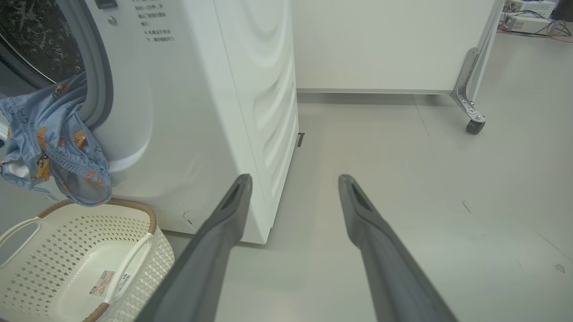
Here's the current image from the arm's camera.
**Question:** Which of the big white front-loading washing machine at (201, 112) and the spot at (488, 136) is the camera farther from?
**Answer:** spot at (488, 136)

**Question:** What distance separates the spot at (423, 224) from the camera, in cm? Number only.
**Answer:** 49.7

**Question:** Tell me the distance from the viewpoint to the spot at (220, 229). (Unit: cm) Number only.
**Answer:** 7.3

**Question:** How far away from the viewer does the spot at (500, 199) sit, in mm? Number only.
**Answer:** 525

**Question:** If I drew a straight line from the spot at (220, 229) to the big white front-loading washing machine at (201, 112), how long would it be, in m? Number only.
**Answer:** 0.212

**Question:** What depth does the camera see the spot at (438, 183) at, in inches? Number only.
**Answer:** 22.8

